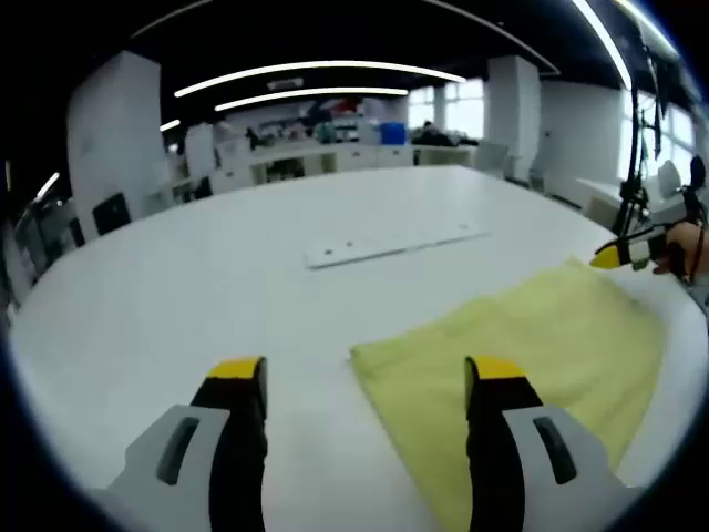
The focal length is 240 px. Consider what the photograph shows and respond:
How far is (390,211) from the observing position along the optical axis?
45.1 centimetres

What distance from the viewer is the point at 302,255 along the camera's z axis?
1.038ft

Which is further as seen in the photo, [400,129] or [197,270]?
[400,129]

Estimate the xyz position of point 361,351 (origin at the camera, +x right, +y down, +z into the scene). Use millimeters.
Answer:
(-1, 71, 174)

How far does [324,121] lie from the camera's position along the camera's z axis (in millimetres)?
5098

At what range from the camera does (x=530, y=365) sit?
0.141 metres

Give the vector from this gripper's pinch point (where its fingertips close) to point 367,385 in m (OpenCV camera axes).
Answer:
(0.006, 0.038, 0.027)

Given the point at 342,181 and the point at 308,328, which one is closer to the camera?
the point at 308,328

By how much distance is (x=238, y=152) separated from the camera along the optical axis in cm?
172.3

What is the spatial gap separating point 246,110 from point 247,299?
6357 millimetres

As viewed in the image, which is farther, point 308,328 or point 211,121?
point 211,121

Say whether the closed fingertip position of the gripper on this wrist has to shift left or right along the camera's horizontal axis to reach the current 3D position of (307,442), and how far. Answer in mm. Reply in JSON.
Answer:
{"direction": "left", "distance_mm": 33}

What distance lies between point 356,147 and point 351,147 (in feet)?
0.140

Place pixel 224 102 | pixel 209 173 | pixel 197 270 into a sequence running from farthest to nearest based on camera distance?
1. pixel 224 102
2. pixel 209 173
3. pixel 197 270

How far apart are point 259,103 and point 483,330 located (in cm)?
649.2

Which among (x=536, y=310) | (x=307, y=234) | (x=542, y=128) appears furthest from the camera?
(x=542, y=128)

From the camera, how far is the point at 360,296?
23.9cm

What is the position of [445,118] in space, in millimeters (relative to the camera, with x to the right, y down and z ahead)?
(2059, -3530, 4835)

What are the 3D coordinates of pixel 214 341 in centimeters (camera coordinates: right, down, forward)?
(-14.2, 7.8, 18.2)

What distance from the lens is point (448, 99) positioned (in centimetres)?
456.2

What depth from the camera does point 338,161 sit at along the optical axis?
6.609 ft

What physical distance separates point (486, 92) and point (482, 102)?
0.889 feet

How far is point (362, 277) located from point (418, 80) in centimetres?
666.8

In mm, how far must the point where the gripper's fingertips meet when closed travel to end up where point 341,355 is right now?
60

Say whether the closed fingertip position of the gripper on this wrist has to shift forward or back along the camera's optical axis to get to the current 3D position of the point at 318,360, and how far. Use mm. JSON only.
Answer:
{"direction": "forward", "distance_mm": 48}

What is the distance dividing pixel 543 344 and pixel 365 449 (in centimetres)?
17.2

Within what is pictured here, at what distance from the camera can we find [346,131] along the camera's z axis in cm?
503.5
